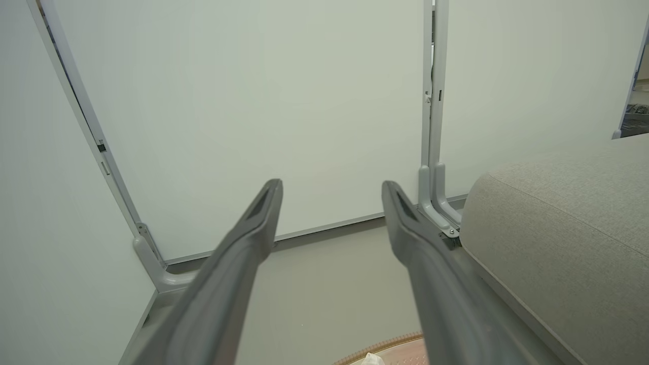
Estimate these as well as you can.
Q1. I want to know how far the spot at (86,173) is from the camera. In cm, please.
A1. That's 53.2 cm.

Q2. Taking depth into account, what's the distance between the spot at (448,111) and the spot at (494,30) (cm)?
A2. I get 28.5 cm.

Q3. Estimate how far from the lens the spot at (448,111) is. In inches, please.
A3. It's roughly 33.8 in from the lens.

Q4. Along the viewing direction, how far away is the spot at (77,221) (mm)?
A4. The spot at (77,221) sits about 483 mm away.

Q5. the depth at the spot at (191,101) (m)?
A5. 0.673 m.

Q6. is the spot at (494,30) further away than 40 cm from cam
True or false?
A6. True

